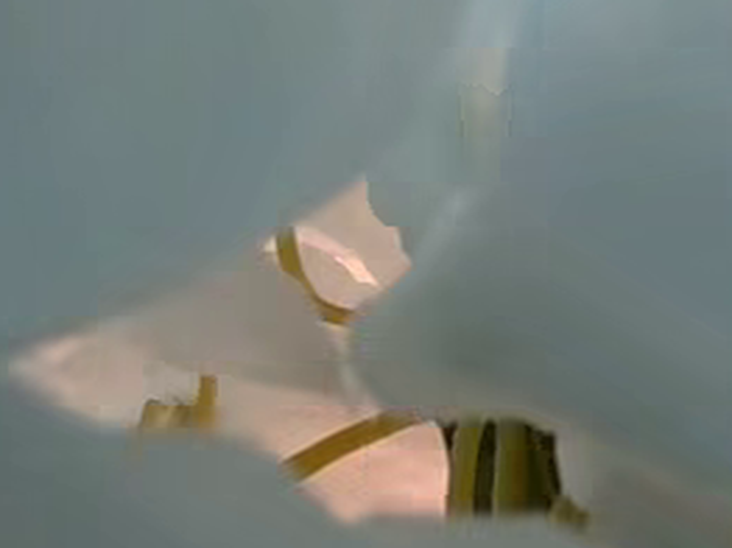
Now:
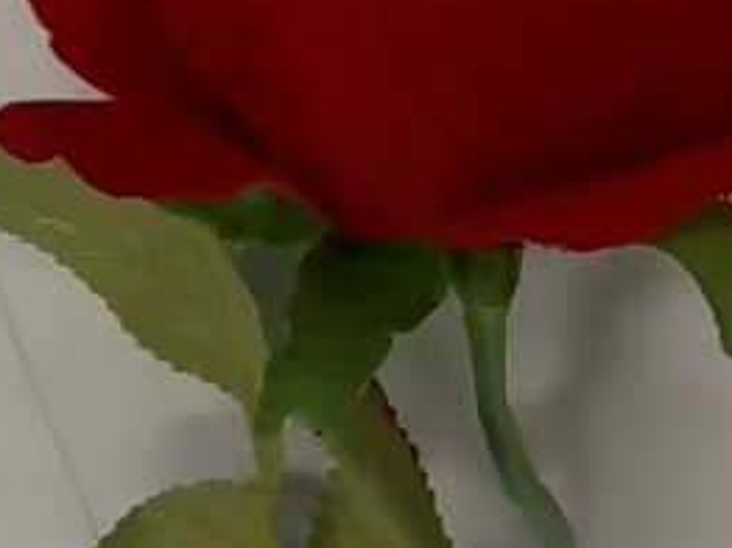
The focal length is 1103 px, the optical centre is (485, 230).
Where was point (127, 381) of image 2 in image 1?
out of view
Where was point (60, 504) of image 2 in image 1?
out of view
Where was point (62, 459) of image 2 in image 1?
out of view
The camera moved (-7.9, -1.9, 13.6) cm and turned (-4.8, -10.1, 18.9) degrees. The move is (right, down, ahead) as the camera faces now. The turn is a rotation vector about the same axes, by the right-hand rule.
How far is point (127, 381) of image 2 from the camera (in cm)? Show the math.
Same point in image 1: out of view, so can't triangulate
Depth ≈ 18.5 cm
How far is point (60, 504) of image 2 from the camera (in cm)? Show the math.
Same point in image 1: out of view, so can't triangulate
Depth ≈ 19.7 cm
